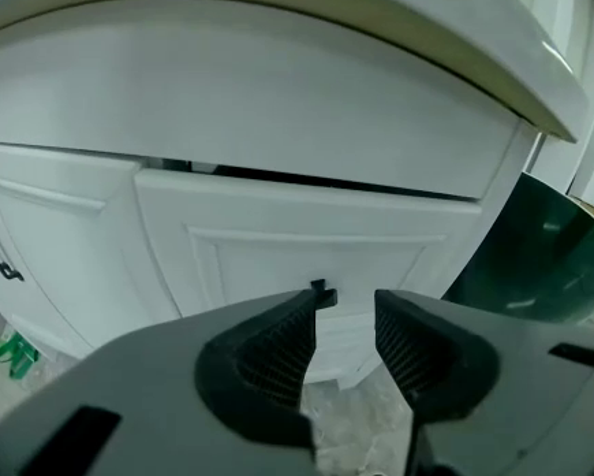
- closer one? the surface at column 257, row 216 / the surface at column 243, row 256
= surface at column 257, row 216
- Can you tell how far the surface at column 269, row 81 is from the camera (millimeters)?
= 98
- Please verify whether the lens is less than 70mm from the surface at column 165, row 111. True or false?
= false
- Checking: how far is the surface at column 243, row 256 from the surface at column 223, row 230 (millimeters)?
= 30
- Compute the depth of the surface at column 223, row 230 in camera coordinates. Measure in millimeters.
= 156
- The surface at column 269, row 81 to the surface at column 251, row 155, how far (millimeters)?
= 46
